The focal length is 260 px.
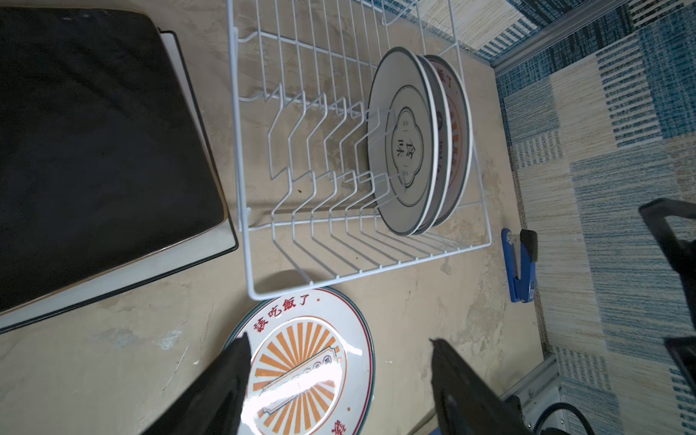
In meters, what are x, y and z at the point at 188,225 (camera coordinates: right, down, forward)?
(-0.143, 0.007, 0.226)

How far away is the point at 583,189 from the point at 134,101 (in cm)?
83.3

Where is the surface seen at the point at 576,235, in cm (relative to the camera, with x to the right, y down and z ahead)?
(54.0, 3.9, 62.5)

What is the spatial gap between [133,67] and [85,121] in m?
0.06

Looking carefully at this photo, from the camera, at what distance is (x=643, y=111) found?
52.5 cm

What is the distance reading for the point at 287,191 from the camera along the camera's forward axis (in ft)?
1.08

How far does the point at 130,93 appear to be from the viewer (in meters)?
0.21

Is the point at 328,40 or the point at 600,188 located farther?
the point at 600,188

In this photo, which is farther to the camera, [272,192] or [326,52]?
[326,52]

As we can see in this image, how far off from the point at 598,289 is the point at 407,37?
0.67 metres

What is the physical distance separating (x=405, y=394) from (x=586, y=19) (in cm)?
82.8

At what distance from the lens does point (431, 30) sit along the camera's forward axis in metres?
0.59

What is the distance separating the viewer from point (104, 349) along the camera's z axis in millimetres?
220

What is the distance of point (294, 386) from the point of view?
0.971 feet

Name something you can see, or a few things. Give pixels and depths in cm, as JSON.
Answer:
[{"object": "blue stapler", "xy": [519, 268], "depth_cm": 58.8}]

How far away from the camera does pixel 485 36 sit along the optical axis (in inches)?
24.76

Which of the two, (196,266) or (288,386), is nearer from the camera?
(196,266)

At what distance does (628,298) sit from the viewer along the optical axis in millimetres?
559
